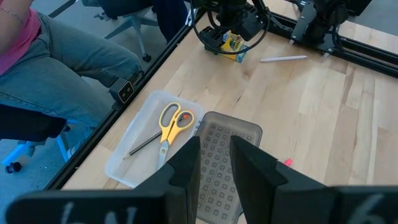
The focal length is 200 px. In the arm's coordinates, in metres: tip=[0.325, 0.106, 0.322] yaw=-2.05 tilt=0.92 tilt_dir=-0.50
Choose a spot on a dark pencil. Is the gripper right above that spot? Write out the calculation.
Dark pencil: at (144, 144)
Where the gripper would land: (198, 211)
Error right in the picture ≈ -0.120 m
Error up in the picture ≈ 0.135 m
Picture right, in the arm's axes = (cos(yaw), sin(yaw)) = (cos(-2.05), sin(-2.05)) = (-0.461, -0.887)
Picture up, in the arm's axes = (-sin(yaw), cos(yaw)) = (0.887, -0.461)
Move = error right × picture right + error up × picture up = -0.120 × (-0.461, -0.887) + 0.135 × (0.887, -0.461) = (0.175, 0.044) m
New position = tip + move = (0.325, 0.106) + (0.175, 0.044) = (0.500, 0.150) m
Length of the move = √(0.175² + 0.044²) = 0.180 m
Lined up (within 0.02 m)? 0.180 ≥ 0.02, so no
